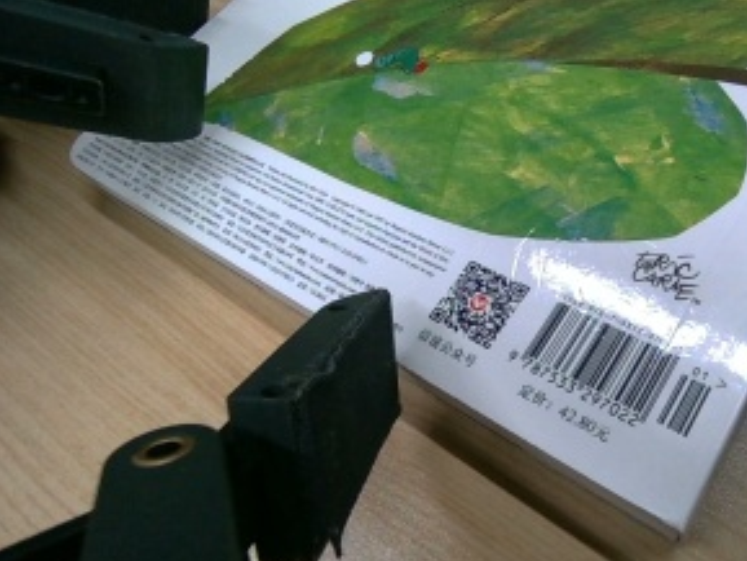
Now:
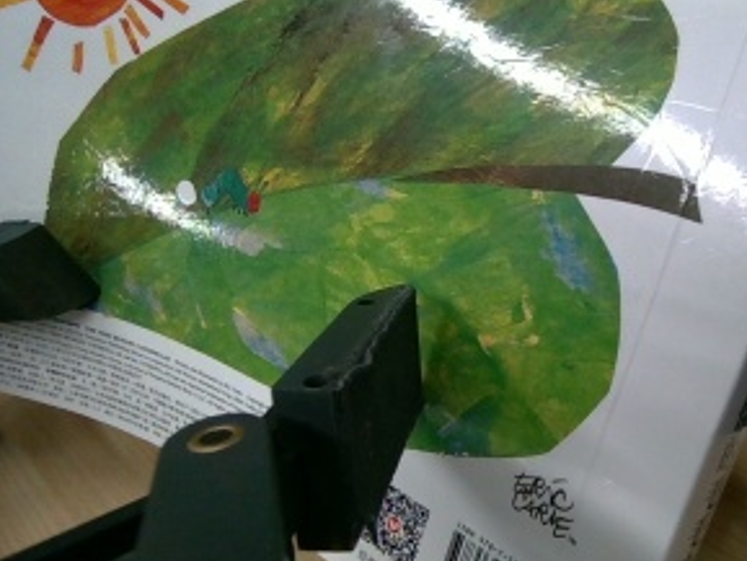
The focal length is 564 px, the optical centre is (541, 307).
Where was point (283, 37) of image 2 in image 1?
out of view
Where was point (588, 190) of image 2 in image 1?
moved
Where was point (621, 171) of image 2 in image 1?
moved
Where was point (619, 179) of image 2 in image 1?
moved
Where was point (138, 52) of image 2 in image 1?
out of view
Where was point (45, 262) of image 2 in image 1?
moved
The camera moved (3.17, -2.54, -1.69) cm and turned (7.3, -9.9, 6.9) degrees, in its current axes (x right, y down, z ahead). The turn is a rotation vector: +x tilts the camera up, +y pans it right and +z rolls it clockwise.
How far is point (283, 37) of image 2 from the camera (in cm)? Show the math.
Same point in image 1: out of view, so can't triangulate
Depth by eye ≈ 11.5 cm
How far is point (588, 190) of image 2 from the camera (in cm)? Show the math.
Same point in image 1: it moved, so can't triangulate
Depth by eye ≈ 8.7 cm
